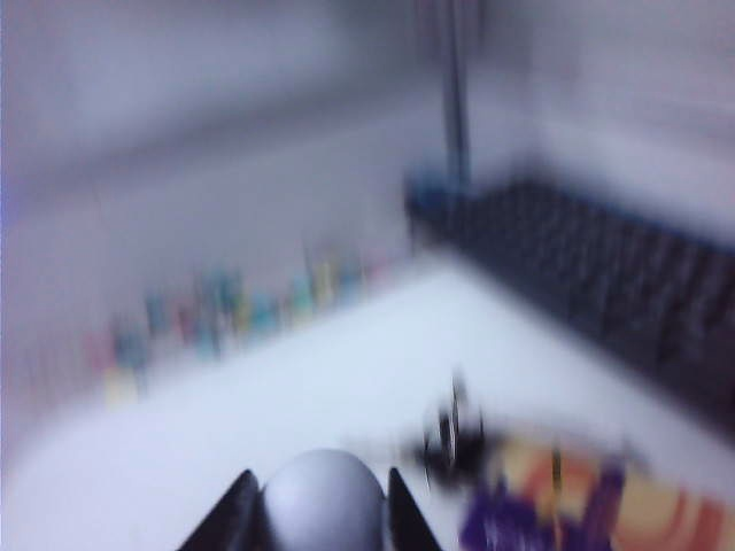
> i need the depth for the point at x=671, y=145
~37.5 centimeters
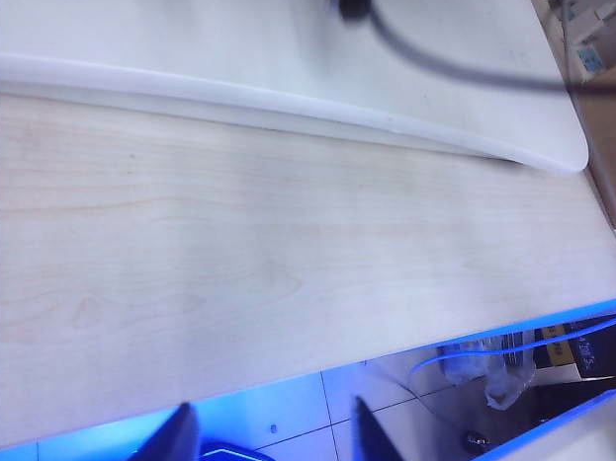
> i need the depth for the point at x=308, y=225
~31.1 centimeters
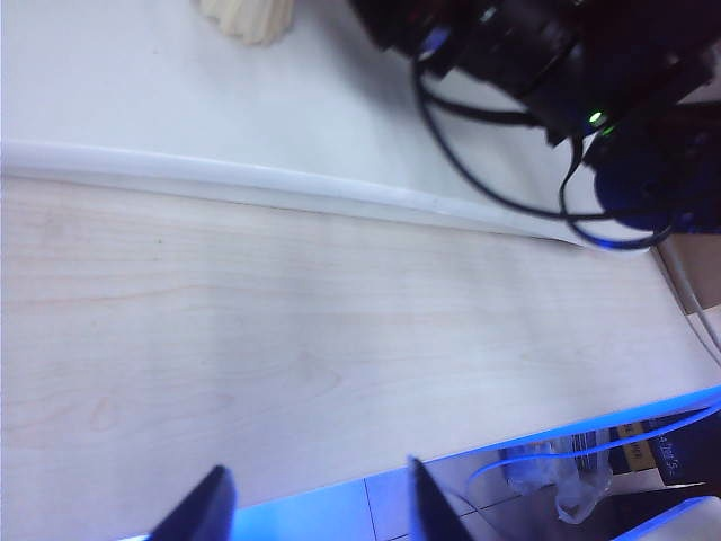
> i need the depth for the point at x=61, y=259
~24.0 centimeters
